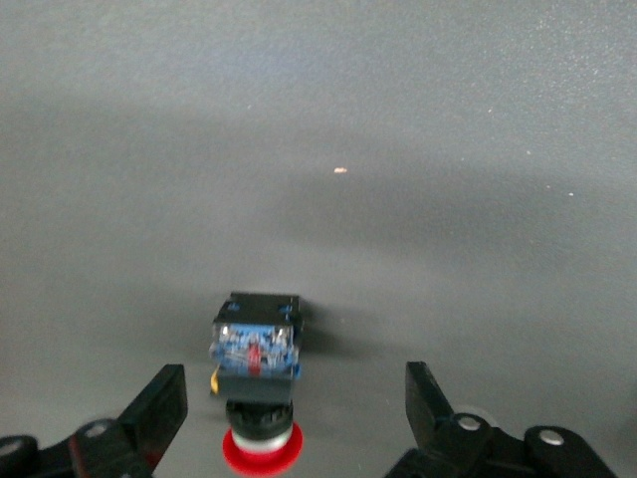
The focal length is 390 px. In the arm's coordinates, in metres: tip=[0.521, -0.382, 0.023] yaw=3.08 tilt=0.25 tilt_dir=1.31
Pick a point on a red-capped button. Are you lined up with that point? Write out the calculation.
Red-capped button: pixel (257, 364)
Where the gripper would land: (297, 389)
Offset right in the image: about -0.016 m
Offset up in the image: about 0.012 m
Image right, in the arm's axes = (cos(yaw), sin(yaw)) = (cos(3.08), sin(3.08)) = (-0.998, 0.062)
Image up, in the arm's axes = (-sin(yaw), cos(yaw)) = (-0.062, -0.998)
Move = offset right * image right + offset up * image up = -0.016 * (-0.998, 0.062) + 0.012 * (-0.062, -0.998) = (0.015, -0.013) m
New position = tip + move = (0.521, -0.382) + (0.015, -0.013) = (0.536, -0.395) m
Length of the move = sqrt(0.015^2 + (-0.013)^2) = 0.01985 m
Lined up (within 0.02 m)? 0.01985 < 0.02, so yes
